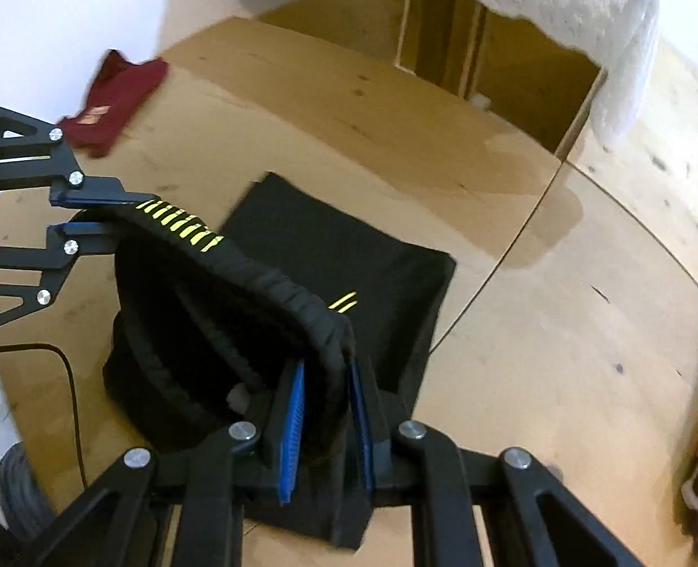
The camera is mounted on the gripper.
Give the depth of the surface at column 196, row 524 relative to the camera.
about 5 centimetres

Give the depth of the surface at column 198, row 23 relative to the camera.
about 48 centimetres

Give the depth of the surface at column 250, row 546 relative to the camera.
about 18 centimetres

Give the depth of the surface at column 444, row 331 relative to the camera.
about 23 centimetres

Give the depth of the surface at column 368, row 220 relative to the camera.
about 27 centimetres

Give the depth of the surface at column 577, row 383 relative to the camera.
about 21 centimetres

